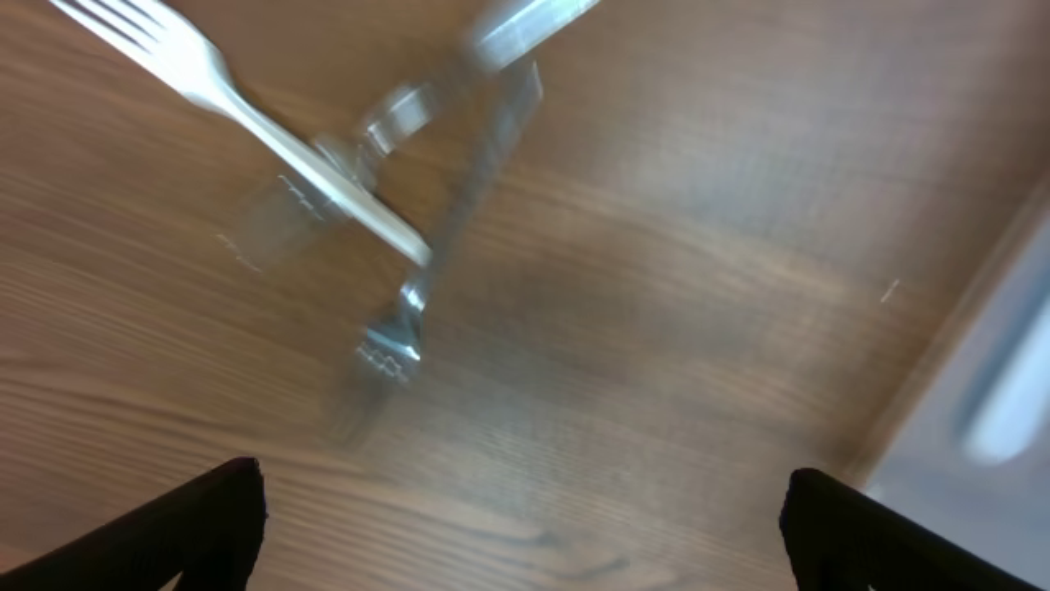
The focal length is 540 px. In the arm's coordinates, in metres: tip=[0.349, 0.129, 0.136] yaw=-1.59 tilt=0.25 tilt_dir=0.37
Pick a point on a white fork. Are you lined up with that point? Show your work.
White fork: at (136, 25)
Going straight down, the gripper lands at: (556, 302)
Error right in the image ≈ -0.179 m
Error up in the image ≈ 0.115 m
Image right, in the arm's axes = (cos(yaw), sin(yaw)) = (cos(-1.59), sin(-1.59)) = (-0.019, -1.000)
Image up, in the arm's axes = (-sin(yaw), cos(yaw)) = (1.000, -0.019)
Move = error right × image right + error up × image up = -0.179 × (-0.019, -1.000) + 0.115 × (1.000, -0.019) = (0.118, 0.177) m
Goal = tip + move = (0.349, 0.129) + (0.118, 0.177) = (0.467, 0.306) m
Distance to move = √(0.118² + 0.177²) = 0.213 m
Lined up (within 0.02 m)? 0.213 ≥ 0.02, so no
